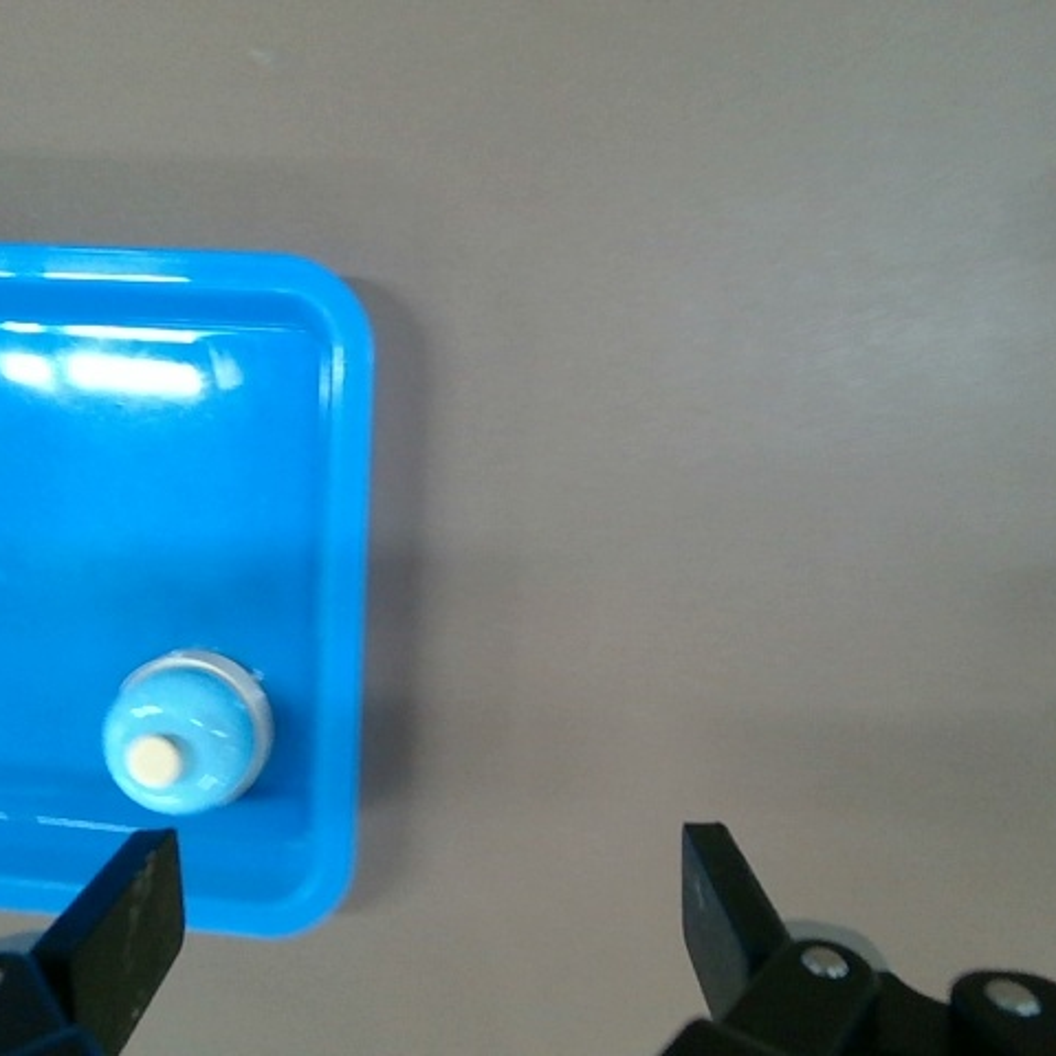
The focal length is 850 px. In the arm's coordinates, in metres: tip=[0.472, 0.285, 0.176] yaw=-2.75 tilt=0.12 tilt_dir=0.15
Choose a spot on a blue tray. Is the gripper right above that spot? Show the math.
Blue tray: at (42, 353)
Going straight down, the gripper lands at: (509, 641)
Gap right in the image ≈ -0.188 m
Gap up in the image ≈ 0.118 m
Image right, in the arm's axes = (cos(yaw), sin(yaw)) = (cos(-2.75), sin(-2.75)) = (-0.924, -0.382)
Image up, in the arm's axes = (-sin(yaw), cos(yaw)) = (0.382, -0.924)
Move = gap right × image right + gap up × image up = -0.188 × (-0.924, -0.382) + 0.118 × (0.382, -0.924) = (0.219, -0.037) m
Target = tip + move = (0.472, 0.285) + (0.219, -0.037) = (0.691, 0.248) m
Distance to move = √(0.219² + (-0.037)²) = 0.222 m
Lined up (within 0.02 m)? 0.222 ≥ 0.02, so no
